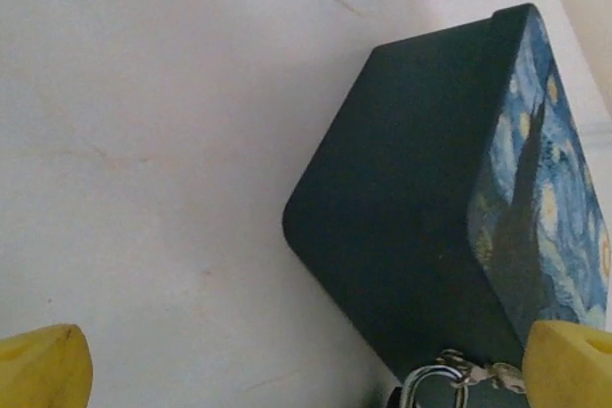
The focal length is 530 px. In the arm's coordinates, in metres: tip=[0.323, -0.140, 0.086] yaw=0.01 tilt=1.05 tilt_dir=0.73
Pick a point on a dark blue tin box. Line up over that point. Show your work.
Dark blue tin box: at (417, 197)
Spot straight below the gripper: (87, 317)
Error right in the image ≈ 0.074 m
Error up in the image ≈ 0.032 m
Image right, in the arm's axes = (cos(yaw), sin(yaw)) = (cos(0.01), sin(0.01)) = (1.000, 0.010)
Image up, in the arm's axes = (-sin(yaw), cos(yaw)) = (-0.010, 1.000)
Move = error right × image right + error up × image up = 0.074 × (1.000, 0.010) + 0.032 × (-0.010, 1.000) = (0.074, 0.033) m
New position = tip + move = (0.323, -0.140) + (0.074, 0.033) = (0.397, -0.107) m
Distance to move = √(0.074² + 0.033²) = 0.081 m
Lined up before moving (within 0.02 m)? 0.081 ≥ 0.02, so no
